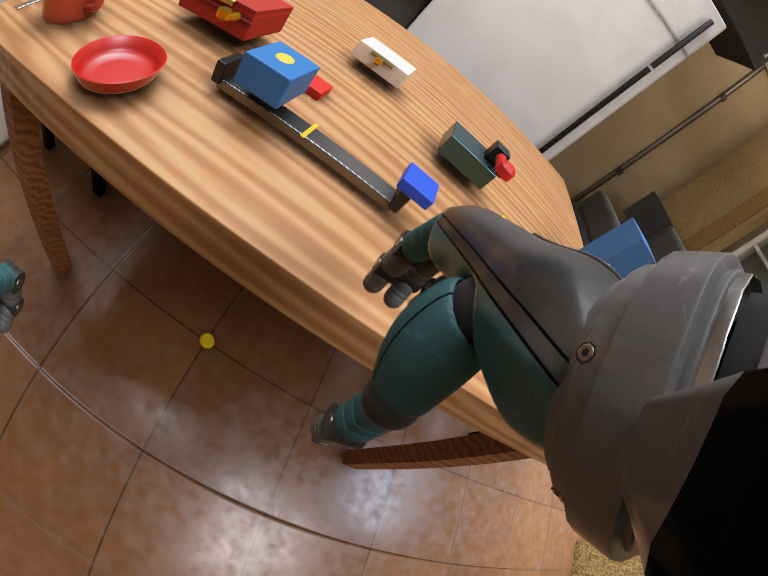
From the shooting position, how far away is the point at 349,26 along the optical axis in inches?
22.97

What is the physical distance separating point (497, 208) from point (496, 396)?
20.17 inches

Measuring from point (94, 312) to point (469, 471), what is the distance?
55.51 inches

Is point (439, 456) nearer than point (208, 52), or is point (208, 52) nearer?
point (208, 52)

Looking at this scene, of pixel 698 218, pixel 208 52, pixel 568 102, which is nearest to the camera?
pixel 208 52

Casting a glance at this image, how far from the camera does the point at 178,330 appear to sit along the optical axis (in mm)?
812

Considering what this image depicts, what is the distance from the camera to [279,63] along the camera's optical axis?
0.794ft

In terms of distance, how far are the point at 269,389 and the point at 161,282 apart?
450 mm

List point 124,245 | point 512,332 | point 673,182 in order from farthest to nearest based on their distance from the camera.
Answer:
point 673,182 → point 124,245 → point 512,332

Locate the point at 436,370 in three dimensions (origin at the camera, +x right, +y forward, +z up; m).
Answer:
(0.015, 0.091, -0.023)

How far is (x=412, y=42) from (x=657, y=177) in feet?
9.183

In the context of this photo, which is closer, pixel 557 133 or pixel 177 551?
pixel 177 551

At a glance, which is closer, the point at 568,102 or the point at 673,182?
the point at 568,102

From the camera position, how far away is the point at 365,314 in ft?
0.890

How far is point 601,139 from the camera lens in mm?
2218

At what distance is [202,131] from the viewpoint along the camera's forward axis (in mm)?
249

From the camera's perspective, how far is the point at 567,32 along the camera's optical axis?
1.004m

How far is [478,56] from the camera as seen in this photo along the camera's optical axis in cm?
122.8

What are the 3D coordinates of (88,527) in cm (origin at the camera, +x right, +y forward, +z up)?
(-70.9, 42.7, -57.5)

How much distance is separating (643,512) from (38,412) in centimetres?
102.7

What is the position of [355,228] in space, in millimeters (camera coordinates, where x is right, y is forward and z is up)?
(-27, 308, 55)

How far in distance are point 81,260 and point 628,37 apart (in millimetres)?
2210

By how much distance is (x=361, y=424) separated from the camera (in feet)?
0.377
